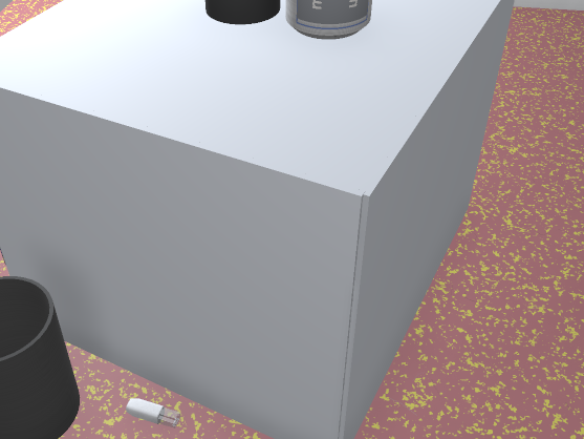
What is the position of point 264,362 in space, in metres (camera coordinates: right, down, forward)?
(-0.020, 0.105, 0.522)

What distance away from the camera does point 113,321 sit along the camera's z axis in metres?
0.59

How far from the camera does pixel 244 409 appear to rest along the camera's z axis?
0.57 metres

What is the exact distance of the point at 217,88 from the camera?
0.48 metres

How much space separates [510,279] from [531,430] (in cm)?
17.2

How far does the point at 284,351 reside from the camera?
1.650ft

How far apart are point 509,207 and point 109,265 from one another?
0.47m

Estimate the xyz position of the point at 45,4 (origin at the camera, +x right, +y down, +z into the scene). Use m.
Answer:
(-0.430, -0.375, 1.222)

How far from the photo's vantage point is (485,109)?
27.55 inches

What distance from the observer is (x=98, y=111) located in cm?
45.2

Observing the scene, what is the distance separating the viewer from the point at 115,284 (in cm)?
55.3

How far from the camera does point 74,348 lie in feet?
2.12

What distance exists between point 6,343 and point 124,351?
0.10m

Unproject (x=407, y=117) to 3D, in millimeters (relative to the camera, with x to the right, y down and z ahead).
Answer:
(71, -63, 451)

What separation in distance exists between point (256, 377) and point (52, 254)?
0.19 meters

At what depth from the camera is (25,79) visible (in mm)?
484
